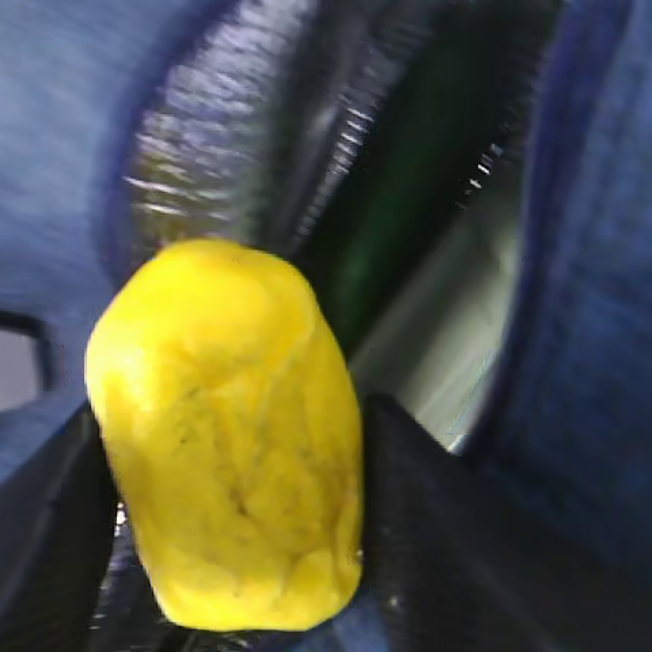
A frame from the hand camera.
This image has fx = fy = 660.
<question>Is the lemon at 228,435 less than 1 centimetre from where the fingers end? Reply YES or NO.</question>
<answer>NO</answer>
